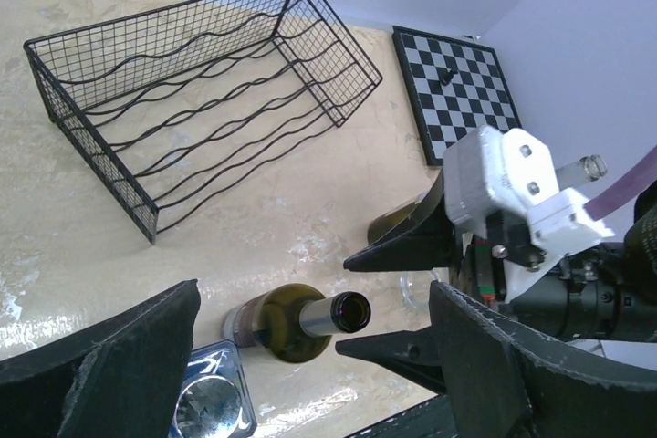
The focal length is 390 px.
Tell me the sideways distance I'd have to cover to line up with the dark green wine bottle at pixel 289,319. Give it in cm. Left by 3.0 cm.
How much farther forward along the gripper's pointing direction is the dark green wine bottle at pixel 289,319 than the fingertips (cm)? 8.2 cm.
